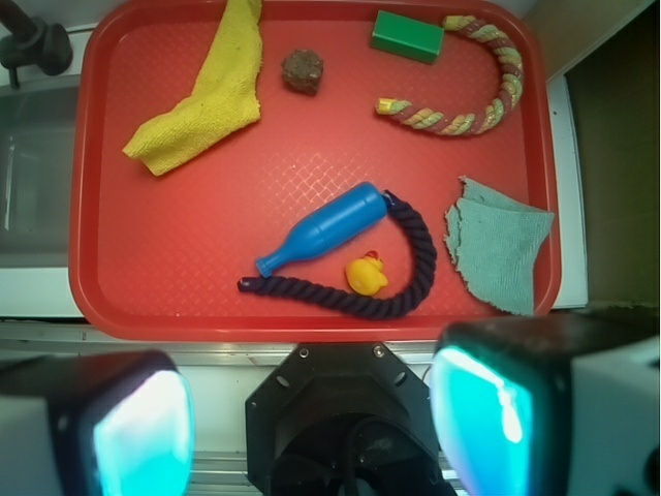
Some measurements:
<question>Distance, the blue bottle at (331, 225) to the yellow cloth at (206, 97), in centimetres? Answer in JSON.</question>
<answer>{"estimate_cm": 14.3}</answer>
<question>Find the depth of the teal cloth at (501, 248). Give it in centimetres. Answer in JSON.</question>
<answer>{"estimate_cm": 28.6}</answer>
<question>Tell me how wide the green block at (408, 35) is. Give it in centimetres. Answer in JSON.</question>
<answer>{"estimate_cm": 3.4}</answer>
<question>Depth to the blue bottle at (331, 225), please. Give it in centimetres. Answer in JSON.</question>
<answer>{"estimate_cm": 26.4}</answer>
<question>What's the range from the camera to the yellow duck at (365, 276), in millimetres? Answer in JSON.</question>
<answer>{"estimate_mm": 268}</answer>
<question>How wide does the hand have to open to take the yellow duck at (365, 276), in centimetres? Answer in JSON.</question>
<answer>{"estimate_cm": 3.2}</answer>
